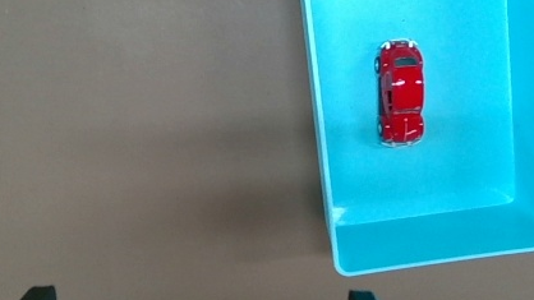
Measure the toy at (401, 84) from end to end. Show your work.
Physical size ≈ 10.7 cm
Endpoints: (399, 41), (404, 143)
Size in pixels = √((404 − 399)² + (143 − 41)²) = 102 px
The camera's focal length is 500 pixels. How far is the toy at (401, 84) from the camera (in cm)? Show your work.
Distance = focal length × physical size / size in pixels = 500 × 10.7 / 102 = 52.5 cm
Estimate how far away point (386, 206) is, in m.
0.565
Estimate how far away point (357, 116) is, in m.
0.548
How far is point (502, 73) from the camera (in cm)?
53.9
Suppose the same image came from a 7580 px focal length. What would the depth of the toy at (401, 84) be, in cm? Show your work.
Distance = focal length × physical size / size in pixels = 7580 × 10.7 / 102 = 795.2 cm
